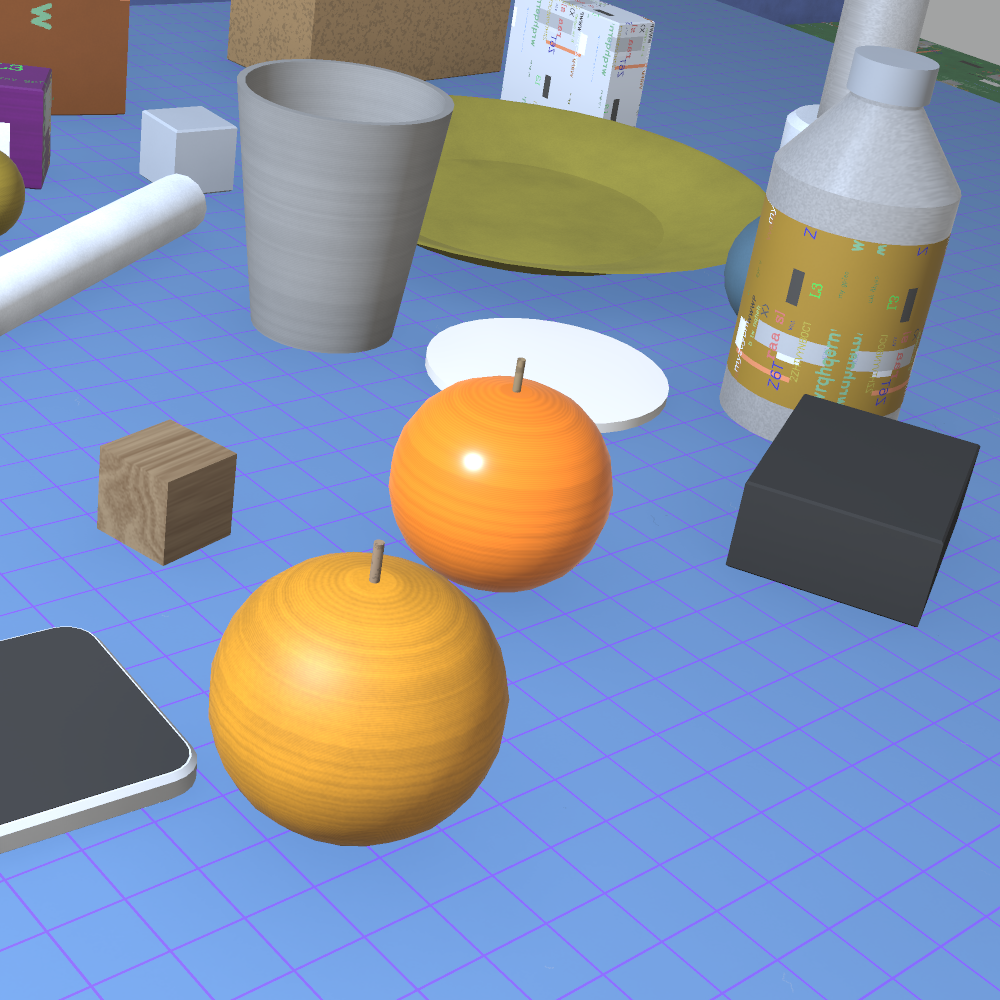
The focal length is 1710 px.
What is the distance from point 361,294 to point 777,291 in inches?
6.07

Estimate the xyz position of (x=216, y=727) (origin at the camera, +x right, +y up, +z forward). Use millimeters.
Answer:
(-65, -52, 391)

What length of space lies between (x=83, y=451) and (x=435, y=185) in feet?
1.067

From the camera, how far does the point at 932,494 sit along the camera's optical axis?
549 millimetres

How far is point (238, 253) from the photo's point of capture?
729 mm

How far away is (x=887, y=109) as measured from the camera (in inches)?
23.53

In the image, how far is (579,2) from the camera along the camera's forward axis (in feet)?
3.089

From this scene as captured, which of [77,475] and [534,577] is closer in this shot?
[534,577]

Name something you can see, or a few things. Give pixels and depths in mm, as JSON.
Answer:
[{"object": "block", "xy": [188, 147], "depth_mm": 769}, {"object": "cup", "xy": [334, 196], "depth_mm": 614}]

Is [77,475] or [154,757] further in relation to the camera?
[77,475]

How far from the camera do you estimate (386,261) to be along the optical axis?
2.096 feet

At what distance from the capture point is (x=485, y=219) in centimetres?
80.1

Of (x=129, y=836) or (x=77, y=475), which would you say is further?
(x=77, y=475)

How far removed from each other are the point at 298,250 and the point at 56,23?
285 millimetres

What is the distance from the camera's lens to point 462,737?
15.02 inches

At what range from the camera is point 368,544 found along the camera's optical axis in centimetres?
53.2

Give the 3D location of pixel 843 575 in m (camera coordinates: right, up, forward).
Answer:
(0.108, -0.024, 0.538)

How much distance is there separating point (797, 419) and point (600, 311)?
166 millimetres
